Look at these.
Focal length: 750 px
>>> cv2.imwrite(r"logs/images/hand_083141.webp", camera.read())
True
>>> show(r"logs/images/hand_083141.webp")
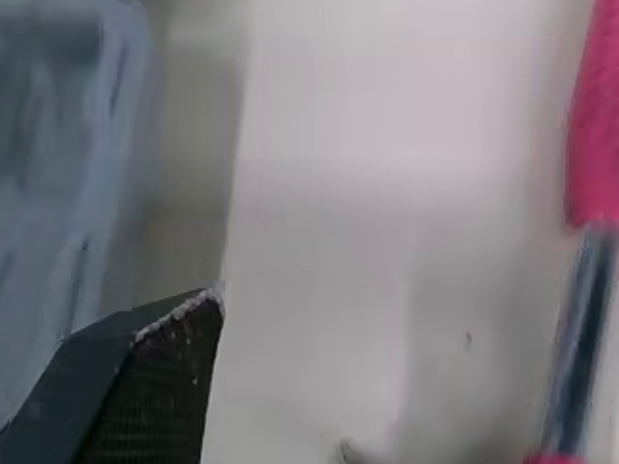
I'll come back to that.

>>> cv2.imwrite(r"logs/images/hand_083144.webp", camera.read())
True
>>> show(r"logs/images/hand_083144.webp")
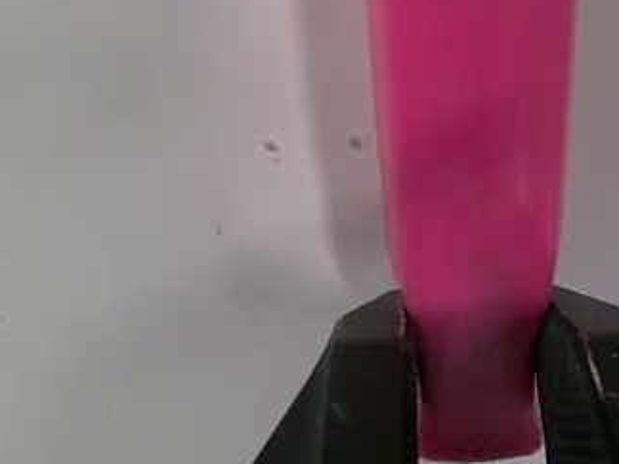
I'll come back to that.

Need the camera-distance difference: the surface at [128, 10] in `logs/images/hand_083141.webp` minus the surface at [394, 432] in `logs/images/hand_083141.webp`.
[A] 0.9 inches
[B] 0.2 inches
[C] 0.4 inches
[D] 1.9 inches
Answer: [A]
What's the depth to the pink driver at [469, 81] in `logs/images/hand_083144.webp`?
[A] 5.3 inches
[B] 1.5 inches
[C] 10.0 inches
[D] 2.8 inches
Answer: [D]
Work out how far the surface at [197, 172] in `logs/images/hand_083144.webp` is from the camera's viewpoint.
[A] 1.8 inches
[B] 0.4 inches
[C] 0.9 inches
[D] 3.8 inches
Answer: [D]
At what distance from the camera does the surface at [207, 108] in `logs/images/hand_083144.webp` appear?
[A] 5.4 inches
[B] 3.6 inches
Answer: [B]
